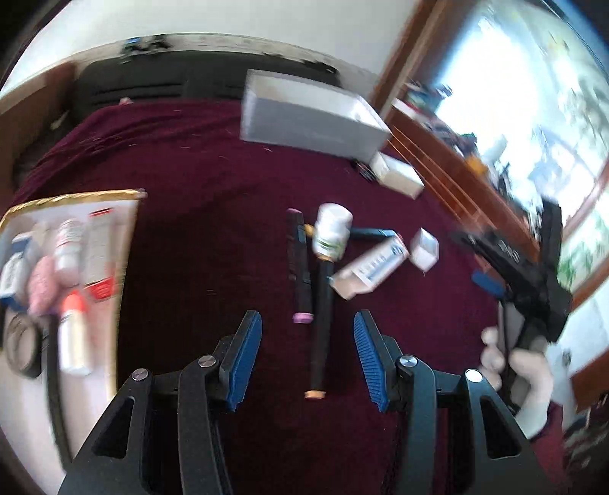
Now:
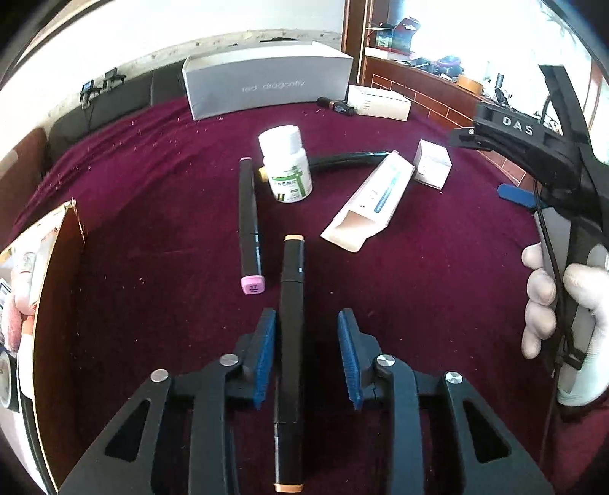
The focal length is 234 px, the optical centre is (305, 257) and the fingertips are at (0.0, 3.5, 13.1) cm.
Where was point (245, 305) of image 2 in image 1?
[293, 332]
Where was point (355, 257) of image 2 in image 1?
[345, 302]
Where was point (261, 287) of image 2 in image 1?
[309, 321]
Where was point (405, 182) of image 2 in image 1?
[396, 262]
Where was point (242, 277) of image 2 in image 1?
[297, 312]
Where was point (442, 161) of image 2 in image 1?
[432, 251]
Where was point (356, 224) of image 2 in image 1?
[352, 282]
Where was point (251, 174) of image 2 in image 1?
[303, 229]
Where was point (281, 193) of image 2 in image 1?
[323, 254]
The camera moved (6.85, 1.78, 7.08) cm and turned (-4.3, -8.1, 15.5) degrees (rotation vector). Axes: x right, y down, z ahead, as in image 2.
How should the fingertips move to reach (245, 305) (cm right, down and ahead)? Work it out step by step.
Match in image 1: (293, 332)
Lens distortion: small
Corrected for the turn = (293, 332) rotated by (4.3, 8.1, -15.5) degrees = (344, 310)
Shift in x = 344 - 245 = 99 px
Pixels from centre = 344 - 305 = 39 px
Depth = (focal length · move right - pixels from centre · move ahead) / shift = (234 · 6.85 - 39 · 7.08) / 99 = (1602.9 - 276.12) / 99 = 1326.78 / 99 = 13.4 cm
Right of the camera ≈ -3.6 cm
Down from the camera ≈ 2.9 cm
From the fingertips = (right, down, depth) - fingertips = (-3.6, 2.9, 13.4) - (0.0, 3.5, 13.1) = (-3.6, -0.6, 0.3) cm
Between the fingers? maybe
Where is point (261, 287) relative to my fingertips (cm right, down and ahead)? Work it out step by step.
Match in image 1: (309, 321)
Lens distortion: small
Corrected for the turn = (309, 321) rotated by (4.3, 8.1, -15.5) degrees = (356, 296)
Shift in x = 356 - 261 = 95 px
Pixels from centre = 356 - 305 = 51 px
Depth = (focal length · move right - pixels from centre · move ahead) / shift = (234 · 6.85 - 51 · 7.08) / 95 = (1602.9 - 361.08) / 95 = 1241.82 / 95 = 13.1 cm
Right of the camera = (x - centre x) · depth / focal length = (261 - 305) · 13.1 / 234 = -2.5 cm
Down from the camera = (y - centre y) · depth / focal length = (287 - 257) · 13.1 / 234 = 1.7 cm
From the fingertips = (right, down, depth) - fingertips = (-2.5, 1.7, 13.1) - (0.0, 3.5, 13.1) = (-2.5, -1.8, 0.0) cm
Between the fingers? maybe
